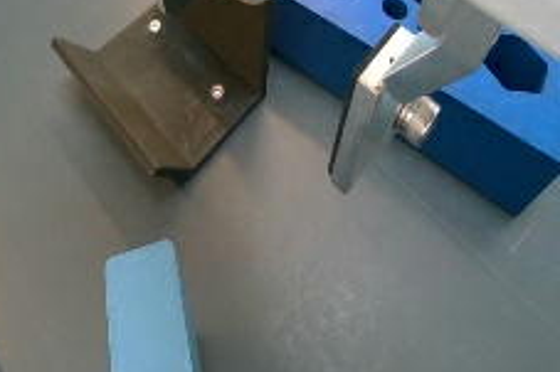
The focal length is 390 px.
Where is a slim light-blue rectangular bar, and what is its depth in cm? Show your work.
Location: (156, 370)
Edges: (112, 351), (193, 337)
Apparent size = √((193 - 112)² + (351 - 337)²) = 82 px
Real size ≈ 2.7 cm
Depth = focal length × real size / apparent size = 390 × 2.7 / 82 = 12.8 cm
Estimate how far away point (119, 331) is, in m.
0.132
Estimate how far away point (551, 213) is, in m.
0.262
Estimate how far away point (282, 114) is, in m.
0.298
